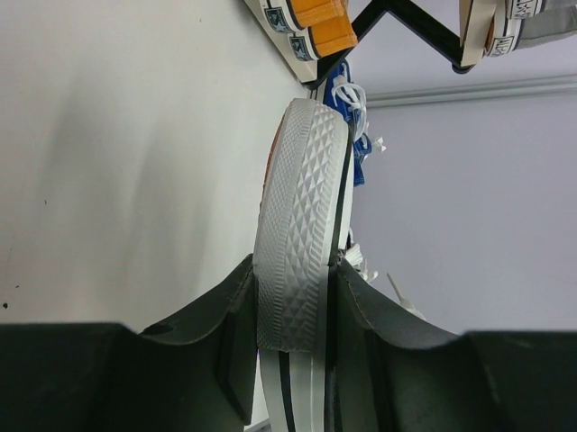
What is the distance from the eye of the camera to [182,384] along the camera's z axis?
5.0 centimetres

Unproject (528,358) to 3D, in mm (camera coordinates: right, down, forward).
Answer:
(21, 13, 31)

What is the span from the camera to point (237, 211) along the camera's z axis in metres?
0.342

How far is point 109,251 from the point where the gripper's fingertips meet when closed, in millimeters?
119

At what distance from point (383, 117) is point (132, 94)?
77.7cm

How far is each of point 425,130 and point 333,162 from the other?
0.810 m

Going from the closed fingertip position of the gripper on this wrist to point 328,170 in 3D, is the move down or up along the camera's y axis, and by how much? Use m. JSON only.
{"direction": "up", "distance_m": 0.035}

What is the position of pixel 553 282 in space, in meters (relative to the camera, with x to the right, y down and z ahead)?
(0.496, 0.125, 0.664)

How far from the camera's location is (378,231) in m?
0.807

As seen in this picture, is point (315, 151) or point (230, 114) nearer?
point (315, 151)

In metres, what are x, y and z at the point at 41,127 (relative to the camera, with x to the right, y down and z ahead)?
(-0.119, -0.042, 0.164)

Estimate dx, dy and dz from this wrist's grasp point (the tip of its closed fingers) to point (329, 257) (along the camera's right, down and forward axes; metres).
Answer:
(0.011, -0.005, -0.031)

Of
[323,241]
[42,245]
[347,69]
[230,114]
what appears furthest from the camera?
[347,69]

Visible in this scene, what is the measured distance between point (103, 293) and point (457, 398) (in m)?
0.208

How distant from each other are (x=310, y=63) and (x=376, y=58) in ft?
1.311

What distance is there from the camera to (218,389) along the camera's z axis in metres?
0.063

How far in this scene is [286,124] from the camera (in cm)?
12.8

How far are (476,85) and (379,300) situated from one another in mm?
894

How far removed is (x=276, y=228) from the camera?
118 mm

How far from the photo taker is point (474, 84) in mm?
817

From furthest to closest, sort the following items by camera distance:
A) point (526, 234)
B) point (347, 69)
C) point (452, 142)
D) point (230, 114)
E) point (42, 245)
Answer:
point (452, 142), point (526, 234), point (347, 69), point (230, 114), point (42, 245)

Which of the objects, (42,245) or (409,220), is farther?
(409,220)

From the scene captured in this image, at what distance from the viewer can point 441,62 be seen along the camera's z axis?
2.519 feet

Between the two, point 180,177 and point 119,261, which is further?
point 180,177

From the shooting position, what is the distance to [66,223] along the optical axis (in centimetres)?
17.7

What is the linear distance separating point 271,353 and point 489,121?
2.836 ft

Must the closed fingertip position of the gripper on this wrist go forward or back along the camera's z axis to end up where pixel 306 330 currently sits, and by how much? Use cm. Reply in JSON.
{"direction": "back", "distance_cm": 3.1}
